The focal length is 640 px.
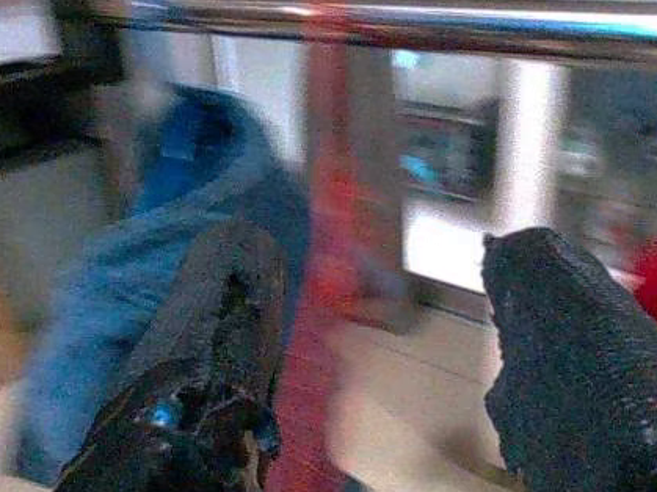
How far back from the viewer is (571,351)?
0.238 feet

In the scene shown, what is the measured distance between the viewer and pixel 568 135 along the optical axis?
817mm

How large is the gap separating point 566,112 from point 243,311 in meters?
0.815

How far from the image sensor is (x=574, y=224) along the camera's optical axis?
882 millimetres

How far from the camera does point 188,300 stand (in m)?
0.077

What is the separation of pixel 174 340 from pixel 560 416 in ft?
0.146

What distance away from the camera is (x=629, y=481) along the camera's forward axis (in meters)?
0.061

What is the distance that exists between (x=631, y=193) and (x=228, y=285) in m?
0.863

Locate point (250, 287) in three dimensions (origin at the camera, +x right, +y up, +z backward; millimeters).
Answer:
(-10, -5, -81)

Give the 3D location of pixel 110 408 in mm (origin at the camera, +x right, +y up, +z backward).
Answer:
(-23, -17, -70)

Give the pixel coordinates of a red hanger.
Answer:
[312,361]

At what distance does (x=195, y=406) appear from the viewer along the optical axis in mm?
65

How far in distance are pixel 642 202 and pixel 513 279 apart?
2.751 ft

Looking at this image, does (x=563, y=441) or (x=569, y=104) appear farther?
(x=569, y=104)

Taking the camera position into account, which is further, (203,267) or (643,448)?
(203,267)

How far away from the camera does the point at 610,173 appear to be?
82.9 cm

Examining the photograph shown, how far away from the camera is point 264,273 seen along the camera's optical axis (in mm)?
86

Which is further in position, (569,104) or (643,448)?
(569,104)
